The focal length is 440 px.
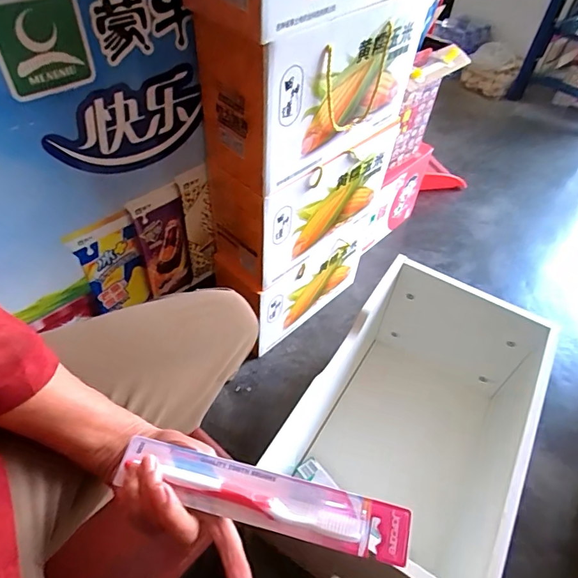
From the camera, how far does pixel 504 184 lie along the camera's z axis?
4.563 ft

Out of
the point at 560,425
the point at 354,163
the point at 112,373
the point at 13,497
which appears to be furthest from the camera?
the point at 560,425

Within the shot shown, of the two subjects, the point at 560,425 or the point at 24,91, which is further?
the point at 560,425

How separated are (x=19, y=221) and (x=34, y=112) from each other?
5.43 inches

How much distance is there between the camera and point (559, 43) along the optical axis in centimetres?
171.4

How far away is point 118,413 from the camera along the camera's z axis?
1.285ft

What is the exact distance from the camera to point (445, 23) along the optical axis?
1.700m

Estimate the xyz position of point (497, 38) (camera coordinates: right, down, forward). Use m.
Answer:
(0.769, -0.923, 1.608)

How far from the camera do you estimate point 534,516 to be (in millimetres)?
791

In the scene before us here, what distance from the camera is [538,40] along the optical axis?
157.3 centimetres

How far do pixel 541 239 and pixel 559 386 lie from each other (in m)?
0.461

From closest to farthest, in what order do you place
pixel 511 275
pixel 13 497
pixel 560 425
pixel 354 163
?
pixel 13 497, pixel 354 163, pixel 560 425, pixel 511 275

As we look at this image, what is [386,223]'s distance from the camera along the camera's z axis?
1.161m

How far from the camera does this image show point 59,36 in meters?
0.465

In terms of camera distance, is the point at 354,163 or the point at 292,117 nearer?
the point at 292,117

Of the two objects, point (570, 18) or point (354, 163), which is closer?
point (354, 163)

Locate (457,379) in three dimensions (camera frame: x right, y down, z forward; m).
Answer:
(0.344, 0.184, 0.897)

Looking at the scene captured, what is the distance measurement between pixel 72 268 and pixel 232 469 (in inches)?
16.98

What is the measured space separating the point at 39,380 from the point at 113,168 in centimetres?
34.4

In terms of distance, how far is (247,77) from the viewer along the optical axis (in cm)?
52.7

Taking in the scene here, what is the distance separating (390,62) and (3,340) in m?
0.627

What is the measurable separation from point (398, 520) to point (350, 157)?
1.863 feet

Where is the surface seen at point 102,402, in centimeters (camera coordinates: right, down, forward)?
(-16.4, 9.9, 38.6)
